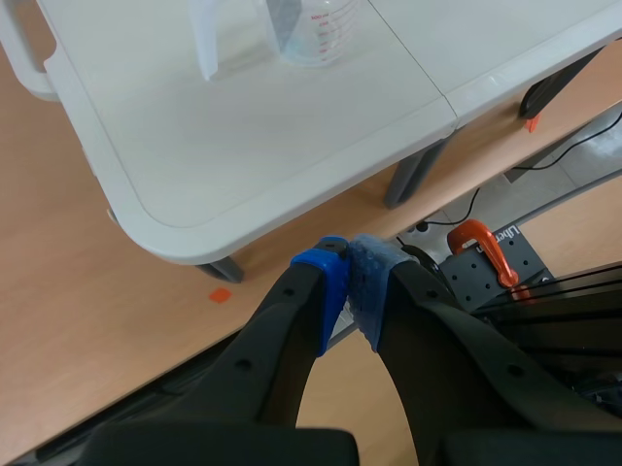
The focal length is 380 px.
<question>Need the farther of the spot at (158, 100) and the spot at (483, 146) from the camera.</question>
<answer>the spot at (483, 146)</answer>
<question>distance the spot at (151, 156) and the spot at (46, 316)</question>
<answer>13.5 inches</answer>
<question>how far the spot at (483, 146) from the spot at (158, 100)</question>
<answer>17.2 inches</answer>
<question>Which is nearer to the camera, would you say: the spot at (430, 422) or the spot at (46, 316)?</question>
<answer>the spot at (430, 422)</answer>
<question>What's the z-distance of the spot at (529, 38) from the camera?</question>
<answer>12.8 inches</answer>
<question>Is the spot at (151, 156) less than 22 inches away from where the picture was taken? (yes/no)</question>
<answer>yes</answer>
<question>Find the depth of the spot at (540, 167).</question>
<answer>52.0 inches</answer>
